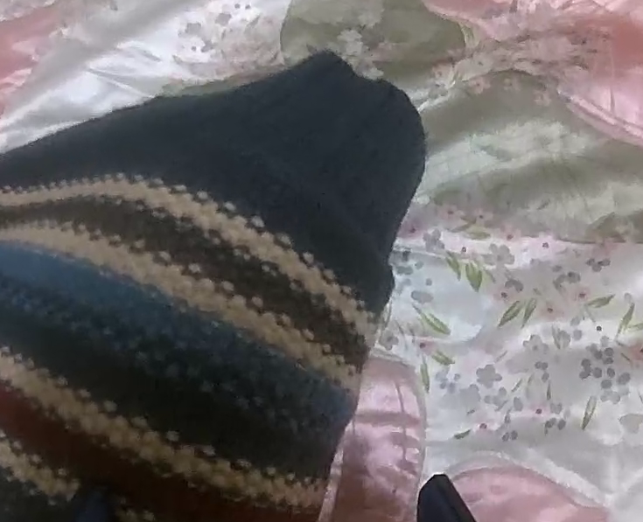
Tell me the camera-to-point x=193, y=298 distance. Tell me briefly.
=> Point x=193, y=298 appears at a camera distance of 117 mm.
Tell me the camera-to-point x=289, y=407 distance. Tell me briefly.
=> Point x=289, y=407 appears at a camera distance of 122 mm.
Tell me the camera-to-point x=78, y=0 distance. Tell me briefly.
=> Point x=78, y=0 appears at a camera distance of 302 mm.
